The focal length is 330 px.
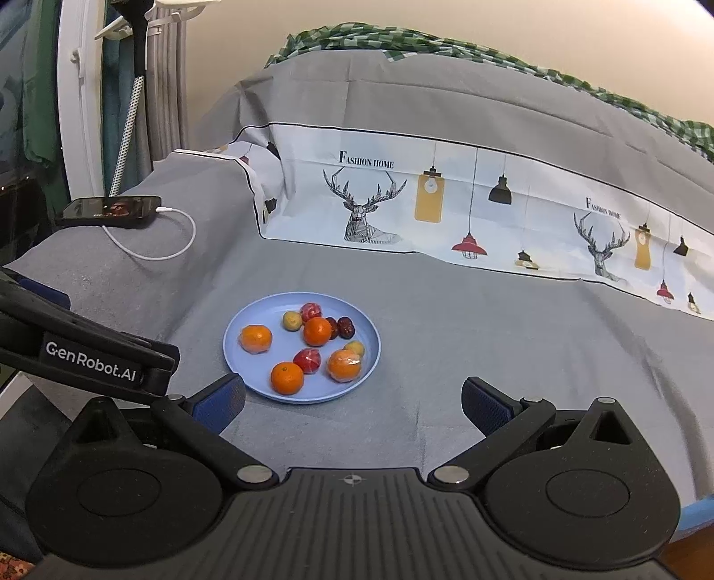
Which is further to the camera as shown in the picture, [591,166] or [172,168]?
[591,166]

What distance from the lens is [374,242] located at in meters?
0.69

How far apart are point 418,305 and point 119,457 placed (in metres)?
0.51

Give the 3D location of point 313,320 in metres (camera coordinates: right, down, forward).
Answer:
(-0.054, 0.027, 0.431)

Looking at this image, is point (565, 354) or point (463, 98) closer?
point (565, 354)

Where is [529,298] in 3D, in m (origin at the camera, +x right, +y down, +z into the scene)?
(0.330, -0.002, 0.570)

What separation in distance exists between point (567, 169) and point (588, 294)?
1.016 ft

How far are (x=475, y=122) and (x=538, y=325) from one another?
18.78 inches

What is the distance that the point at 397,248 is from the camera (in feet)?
2.24

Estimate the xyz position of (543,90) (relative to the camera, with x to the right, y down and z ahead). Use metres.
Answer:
(0.459, -0.511, 0.598)

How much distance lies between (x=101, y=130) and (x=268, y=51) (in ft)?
1.91

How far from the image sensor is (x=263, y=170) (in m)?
0.66

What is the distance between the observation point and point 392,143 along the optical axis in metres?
0.71

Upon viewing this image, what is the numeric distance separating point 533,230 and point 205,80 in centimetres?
110.3

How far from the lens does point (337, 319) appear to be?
0.48 meters

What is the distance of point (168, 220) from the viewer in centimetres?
40.1

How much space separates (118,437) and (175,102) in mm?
1190

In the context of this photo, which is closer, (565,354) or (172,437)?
(172,437)

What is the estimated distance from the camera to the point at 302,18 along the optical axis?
711mm

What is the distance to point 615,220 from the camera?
64.7 cm

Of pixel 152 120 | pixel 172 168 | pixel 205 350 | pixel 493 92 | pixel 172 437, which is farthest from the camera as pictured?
pixel 152 120

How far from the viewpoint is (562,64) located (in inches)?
25.03

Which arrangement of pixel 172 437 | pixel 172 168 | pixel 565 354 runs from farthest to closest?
pixel 172 168, pixel 565 354, pixel 172 437
